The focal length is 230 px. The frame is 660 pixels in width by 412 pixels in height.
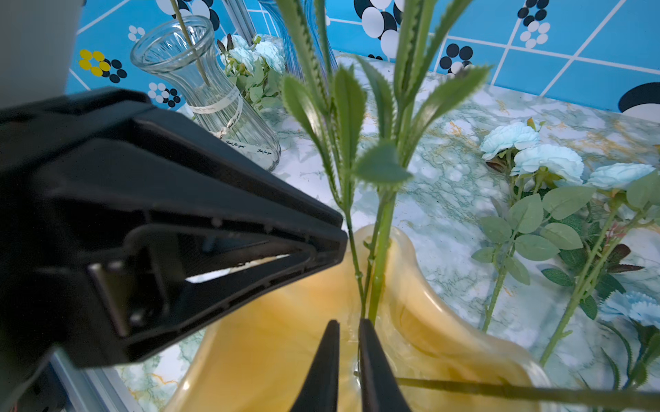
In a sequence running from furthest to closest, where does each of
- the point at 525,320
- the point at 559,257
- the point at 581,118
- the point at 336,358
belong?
the point at 581,118 > the point at 559,257 > the point at 525,320 > the point at 336,358

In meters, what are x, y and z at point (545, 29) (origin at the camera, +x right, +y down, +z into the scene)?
(0.317, -0.252, 0.360)

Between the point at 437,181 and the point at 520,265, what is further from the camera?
the point at 437,181

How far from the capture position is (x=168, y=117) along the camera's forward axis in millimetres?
84

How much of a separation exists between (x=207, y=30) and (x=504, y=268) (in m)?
0.453

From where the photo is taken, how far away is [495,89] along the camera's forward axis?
464 millimetres

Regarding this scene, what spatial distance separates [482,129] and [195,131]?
0.466 m

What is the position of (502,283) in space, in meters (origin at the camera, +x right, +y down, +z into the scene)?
(0.197, 0.095, 0.286)

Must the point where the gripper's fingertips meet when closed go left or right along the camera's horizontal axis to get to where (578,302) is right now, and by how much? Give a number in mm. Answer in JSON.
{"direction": "right", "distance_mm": 266}

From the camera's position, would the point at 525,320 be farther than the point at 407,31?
Yes

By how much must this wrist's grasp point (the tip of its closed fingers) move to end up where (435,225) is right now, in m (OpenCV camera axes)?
(0.138, -0.018, 0.251)

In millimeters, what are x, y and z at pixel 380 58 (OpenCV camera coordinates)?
(88, -317, 547)

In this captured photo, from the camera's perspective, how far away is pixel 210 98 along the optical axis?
0.309 m

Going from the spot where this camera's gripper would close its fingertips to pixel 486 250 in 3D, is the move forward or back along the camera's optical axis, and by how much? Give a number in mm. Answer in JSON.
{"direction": "forward", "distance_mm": 213}

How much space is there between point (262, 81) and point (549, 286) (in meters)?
0.613

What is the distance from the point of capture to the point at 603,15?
12.52 inches

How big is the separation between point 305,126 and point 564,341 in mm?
363

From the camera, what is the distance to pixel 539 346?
0.860 ft

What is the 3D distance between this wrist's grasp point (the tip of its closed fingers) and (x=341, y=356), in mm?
104

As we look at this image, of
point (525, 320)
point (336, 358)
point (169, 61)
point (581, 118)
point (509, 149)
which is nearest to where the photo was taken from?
point (336, 358)

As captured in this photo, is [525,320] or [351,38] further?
[351,38]

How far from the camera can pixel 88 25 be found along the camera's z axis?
457 millimetres

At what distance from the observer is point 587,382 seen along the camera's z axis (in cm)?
24.2

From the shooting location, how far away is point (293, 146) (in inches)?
18.16

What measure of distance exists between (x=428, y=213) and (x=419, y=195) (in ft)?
0.102

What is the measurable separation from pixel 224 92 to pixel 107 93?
0.263 m

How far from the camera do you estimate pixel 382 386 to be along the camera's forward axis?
0.203 feet
